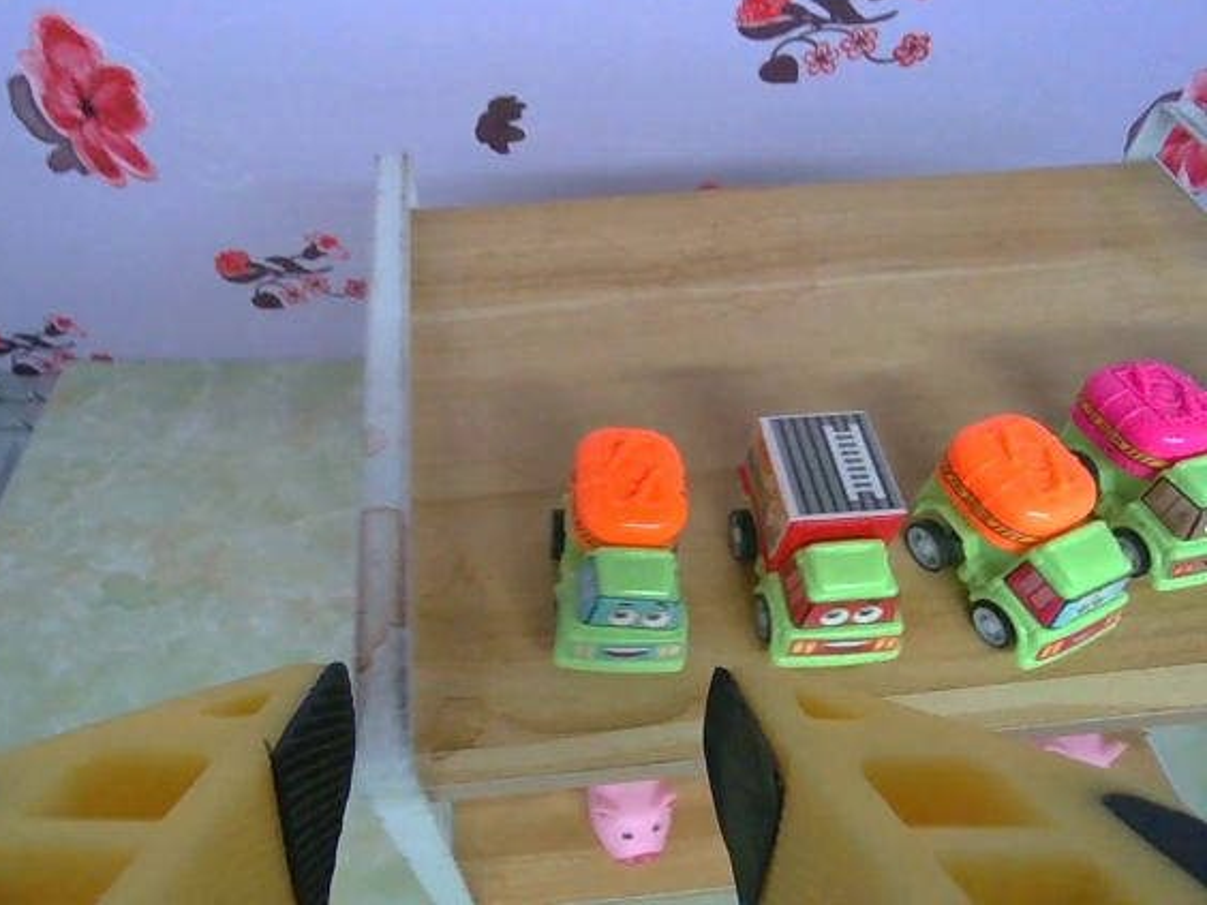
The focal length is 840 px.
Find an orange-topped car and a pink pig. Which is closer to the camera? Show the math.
Orange-topped car: at (1004, 508), depth ~ 18.4 cm
Pink pig: at (630, 814), depth ~ 31.0 cm
Comparison: 18.4 < 31.0
Closer: orange-topped car
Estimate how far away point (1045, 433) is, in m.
0.193
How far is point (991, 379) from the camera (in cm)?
25.0
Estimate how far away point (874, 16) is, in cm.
48.6
